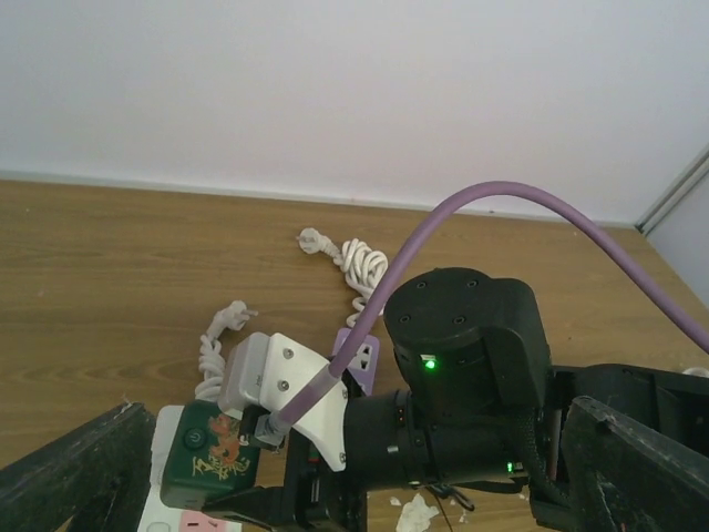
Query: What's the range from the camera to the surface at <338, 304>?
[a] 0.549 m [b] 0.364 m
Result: a
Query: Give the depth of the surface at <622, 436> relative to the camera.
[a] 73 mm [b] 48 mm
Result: a
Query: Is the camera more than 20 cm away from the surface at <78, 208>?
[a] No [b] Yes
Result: b
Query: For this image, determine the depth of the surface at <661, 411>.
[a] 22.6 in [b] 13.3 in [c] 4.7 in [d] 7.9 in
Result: d
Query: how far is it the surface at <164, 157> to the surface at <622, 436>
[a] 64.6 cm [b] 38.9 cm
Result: a
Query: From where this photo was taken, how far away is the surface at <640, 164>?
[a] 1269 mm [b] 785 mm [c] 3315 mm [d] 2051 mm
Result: b
